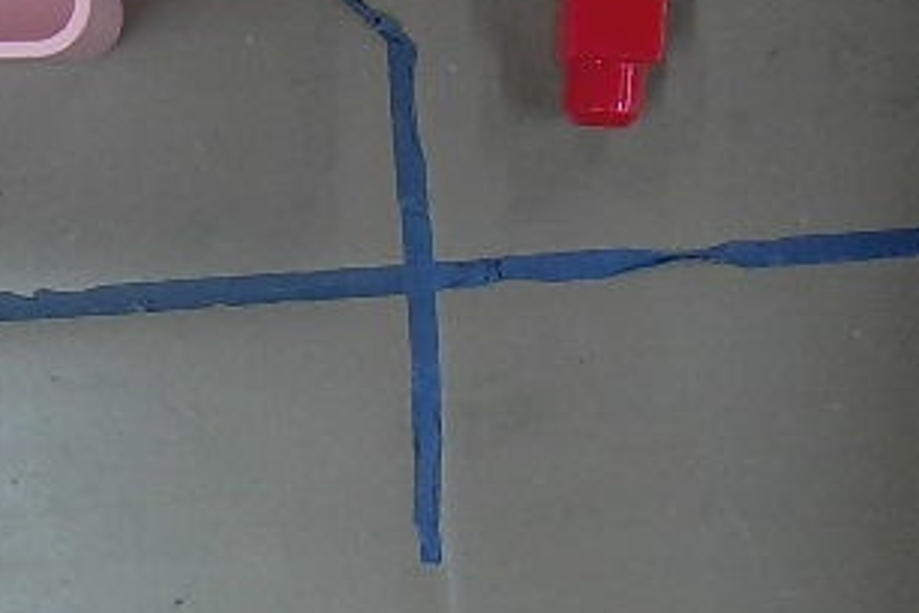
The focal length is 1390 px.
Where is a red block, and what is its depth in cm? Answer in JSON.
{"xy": [614, 22], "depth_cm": 43.6}
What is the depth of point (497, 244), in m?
0.478
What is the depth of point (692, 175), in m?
0.476
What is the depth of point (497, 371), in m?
0.487
